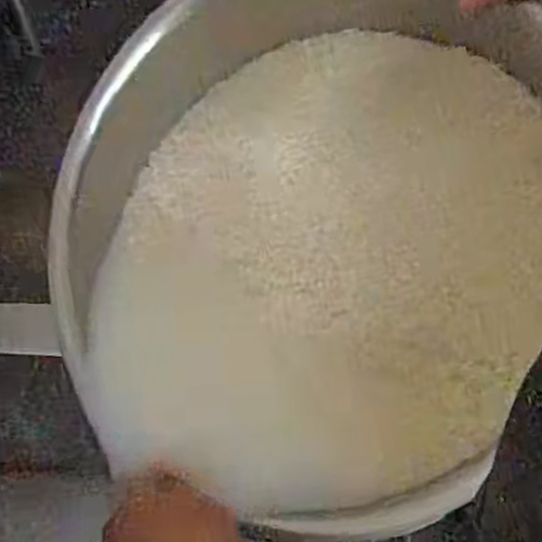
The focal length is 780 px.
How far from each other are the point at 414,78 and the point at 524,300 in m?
0.176

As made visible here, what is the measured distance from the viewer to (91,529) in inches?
30.90

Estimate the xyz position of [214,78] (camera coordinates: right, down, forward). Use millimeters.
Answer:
(-42, -143, 594)

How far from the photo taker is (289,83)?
22.91 inches

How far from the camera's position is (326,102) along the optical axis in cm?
57.0

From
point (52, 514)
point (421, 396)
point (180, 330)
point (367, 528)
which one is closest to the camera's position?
point (367, 528)

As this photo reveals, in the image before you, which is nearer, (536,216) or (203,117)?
(536,216)

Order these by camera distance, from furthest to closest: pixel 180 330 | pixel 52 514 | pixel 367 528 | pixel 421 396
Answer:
pixel 52 514 → pixel 180 330 → pixel 421 396 → pixel 367 528

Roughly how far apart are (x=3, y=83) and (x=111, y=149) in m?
0.367

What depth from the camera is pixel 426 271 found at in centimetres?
50.6

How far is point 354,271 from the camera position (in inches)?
20.58

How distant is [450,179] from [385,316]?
3.94 inches

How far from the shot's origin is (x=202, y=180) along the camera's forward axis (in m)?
0.584

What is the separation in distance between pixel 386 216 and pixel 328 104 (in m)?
0.102

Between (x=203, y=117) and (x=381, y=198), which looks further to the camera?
(x=203, y=117)

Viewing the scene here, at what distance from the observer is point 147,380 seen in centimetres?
54.6

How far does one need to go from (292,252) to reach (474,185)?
128mm

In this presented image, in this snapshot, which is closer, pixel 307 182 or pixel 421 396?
pixel 421 396

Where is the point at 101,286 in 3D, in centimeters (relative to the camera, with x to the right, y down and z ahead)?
(-12.3, 1.2, 57.3)

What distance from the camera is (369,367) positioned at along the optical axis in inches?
20.00

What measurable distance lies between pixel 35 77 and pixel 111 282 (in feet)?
1.445

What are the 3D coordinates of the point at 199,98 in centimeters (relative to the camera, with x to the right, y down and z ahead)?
(-5.3, -12.9, 59.9)

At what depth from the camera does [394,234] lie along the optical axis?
20.44 inches
